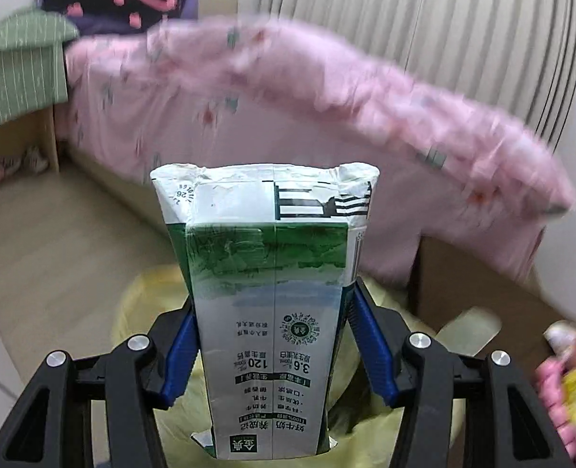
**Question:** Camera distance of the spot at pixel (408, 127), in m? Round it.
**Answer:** That's 0.48 m.

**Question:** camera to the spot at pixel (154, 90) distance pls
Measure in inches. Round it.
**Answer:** Close to 27 in.

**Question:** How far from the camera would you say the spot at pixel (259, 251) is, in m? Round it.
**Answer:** The spot at pixel (259, 251) sits about 0.09 m away.

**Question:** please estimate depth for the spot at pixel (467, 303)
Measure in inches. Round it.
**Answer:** Somewhere near 12 in.

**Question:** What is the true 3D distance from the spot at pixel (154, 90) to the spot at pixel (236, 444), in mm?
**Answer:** Roughly 843 mm.

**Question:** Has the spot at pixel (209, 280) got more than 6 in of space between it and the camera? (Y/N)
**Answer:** N

